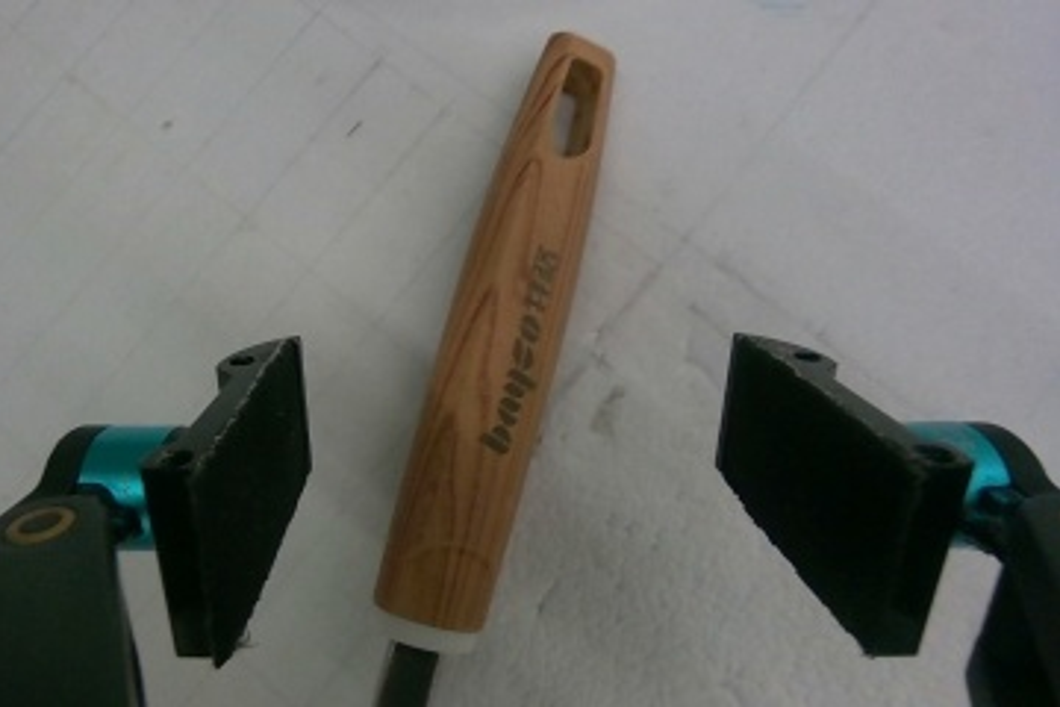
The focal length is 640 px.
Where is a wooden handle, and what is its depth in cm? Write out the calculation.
Location: (519, 275)
Endpoints: (424, 622), (583, 43)
Span in pixels = sqrt((583 - 424)^2 + (622 - 43)^2) = 600 px
Real span: about 11.3 cm
Distance = focal length * real span / span in pixels = 640 * 11.3 / 600 = 12.1 cm
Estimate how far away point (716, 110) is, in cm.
13.8
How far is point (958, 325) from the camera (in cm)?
12.9
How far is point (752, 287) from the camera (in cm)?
13.3
